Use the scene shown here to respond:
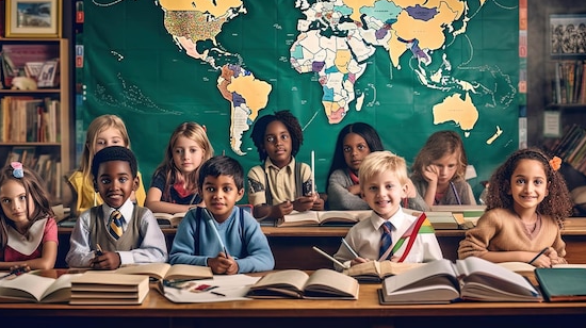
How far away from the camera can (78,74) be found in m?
5.89

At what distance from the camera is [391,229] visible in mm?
3316

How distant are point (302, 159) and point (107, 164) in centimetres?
255

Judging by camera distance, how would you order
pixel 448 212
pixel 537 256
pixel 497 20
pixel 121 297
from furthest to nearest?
pixel 497 20, pixel 448 212, pixel 537 256, pixel 121 297

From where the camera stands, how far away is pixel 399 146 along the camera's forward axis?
19.2ft

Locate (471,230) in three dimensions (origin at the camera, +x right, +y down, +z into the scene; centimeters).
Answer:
(70, 26, 348)

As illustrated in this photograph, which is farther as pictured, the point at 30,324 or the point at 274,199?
the point at 274,199

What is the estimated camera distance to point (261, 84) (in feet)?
19.2

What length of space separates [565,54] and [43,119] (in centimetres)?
353

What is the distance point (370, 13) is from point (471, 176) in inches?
49.4

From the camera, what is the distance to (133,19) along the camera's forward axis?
585 cm

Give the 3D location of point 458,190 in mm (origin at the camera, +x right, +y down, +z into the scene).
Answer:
(868, 137, 4653)

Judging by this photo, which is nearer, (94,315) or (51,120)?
(94,315)

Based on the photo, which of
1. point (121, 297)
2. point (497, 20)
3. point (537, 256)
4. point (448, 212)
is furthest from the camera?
point (497, 20)

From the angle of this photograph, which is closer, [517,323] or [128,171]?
[517,323]

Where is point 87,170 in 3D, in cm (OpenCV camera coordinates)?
(-100, 3, 432)

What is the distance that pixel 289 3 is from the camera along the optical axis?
5808 mm

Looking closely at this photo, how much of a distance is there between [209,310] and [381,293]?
516 mm

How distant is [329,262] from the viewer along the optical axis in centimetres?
392

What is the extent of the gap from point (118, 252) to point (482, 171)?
10.7 ft

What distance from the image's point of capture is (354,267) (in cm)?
290

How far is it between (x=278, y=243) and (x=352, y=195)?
71 centimetres

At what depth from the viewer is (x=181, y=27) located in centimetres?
584
